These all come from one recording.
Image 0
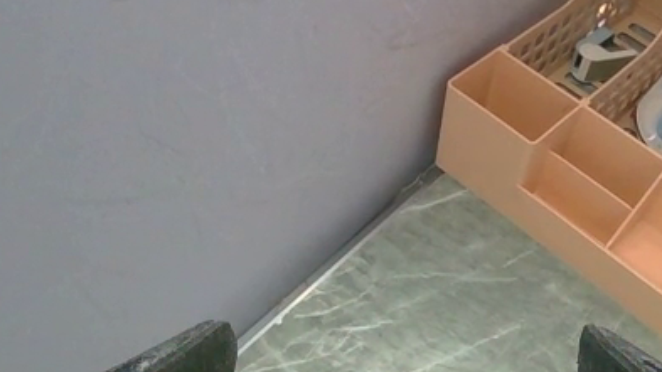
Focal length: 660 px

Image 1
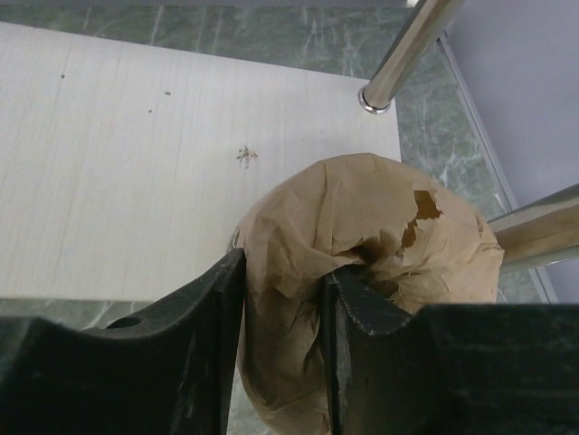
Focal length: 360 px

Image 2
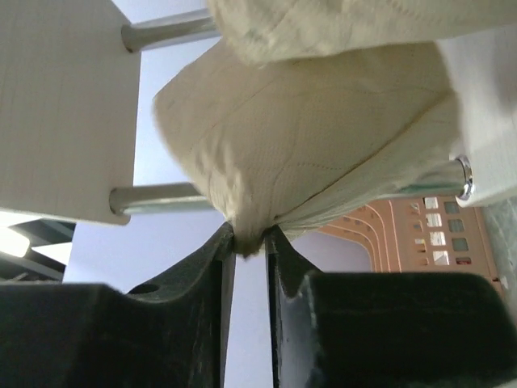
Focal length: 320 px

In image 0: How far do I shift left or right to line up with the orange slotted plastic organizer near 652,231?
It comes to 16.5 centimeters right.
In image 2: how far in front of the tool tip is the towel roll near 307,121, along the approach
Still 2.1 centimeters.
